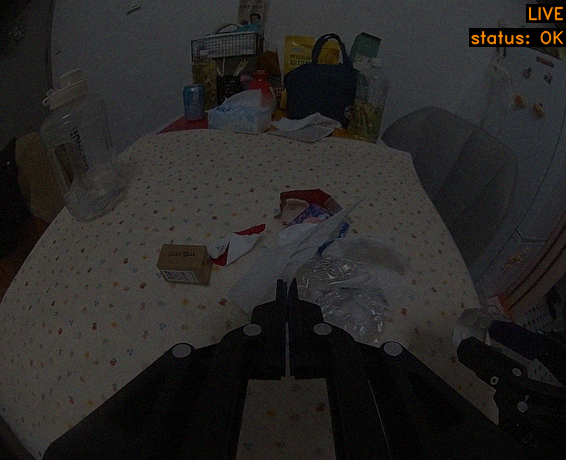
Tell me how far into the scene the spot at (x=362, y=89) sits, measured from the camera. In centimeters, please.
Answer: 45.7cm
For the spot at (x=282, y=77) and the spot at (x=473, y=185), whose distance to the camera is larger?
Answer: the spot at (x=282, y=77)
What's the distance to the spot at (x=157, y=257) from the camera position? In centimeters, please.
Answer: 22.3cm
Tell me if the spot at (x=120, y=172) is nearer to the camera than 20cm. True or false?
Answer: false
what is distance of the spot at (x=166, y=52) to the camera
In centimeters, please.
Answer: 66.2cm
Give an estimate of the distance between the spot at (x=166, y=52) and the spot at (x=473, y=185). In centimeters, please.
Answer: 125.2cm
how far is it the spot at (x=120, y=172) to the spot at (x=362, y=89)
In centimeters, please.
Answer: 55.5cm
